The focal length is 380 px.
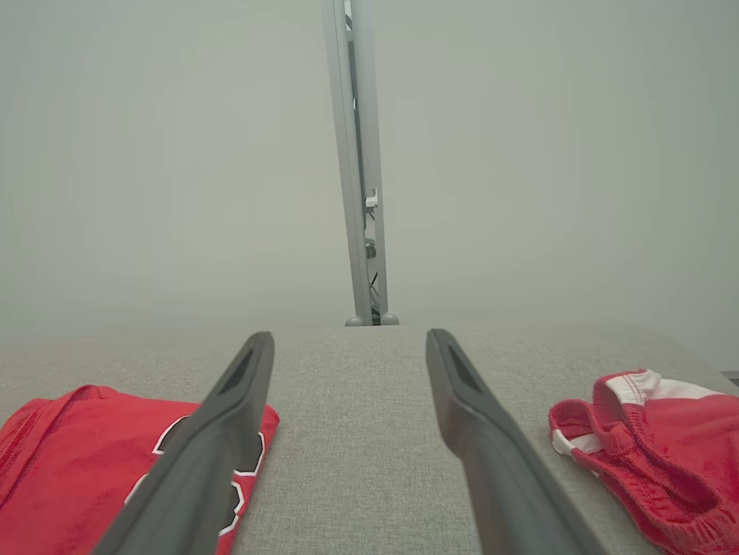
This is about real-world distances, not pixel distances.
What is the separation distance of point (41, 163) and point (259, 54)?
493 millimetres

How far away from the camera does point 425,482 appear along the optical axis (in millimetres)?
263

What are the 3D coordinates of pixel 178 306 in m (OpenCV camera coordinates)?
(-0.424, 0.063, 0.816)

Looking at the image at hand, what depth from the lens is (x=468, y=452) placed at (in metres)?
0.08

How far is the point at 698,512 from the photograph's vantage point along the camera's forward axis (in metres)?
0.21

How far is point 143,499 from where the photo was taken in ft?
0.18

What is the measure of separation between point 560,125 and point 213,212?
64.6 centimetres

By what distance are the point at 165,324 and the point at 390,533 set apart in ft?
2.52

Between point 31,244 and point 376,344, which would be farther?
point 31,244

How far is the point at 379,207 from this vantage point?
2.429 ft

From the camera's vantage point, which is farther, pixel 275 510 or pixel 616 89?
pixel 616 89

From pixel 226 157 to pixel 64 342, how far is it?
0.42 meters

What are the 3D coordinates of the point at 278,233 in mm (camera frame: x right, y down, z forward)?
(-184, -89, 758)

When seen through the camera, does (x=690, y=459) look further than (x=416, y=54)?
No

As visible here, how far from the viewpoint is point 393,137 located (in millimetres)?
698

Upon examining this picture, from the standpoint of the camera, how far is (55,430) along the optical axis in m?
0.28

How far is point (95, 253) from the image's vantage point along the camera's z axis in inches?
30.72

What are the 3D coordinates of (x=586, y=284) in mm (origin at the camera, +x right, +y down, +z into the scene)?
(419, 13, 759)

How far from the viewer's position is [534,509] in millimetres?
59

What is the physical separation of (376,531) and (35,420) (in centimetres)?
28.2

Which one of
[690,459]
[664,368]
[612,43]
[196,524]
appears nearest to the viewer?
[196,524]

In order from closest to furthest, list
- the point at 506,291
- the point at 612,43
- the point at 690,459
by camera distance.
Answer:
the point at 690,459 < the point at 612,43 < the point at 506,291

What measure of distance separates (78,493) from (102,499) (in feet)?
0.07
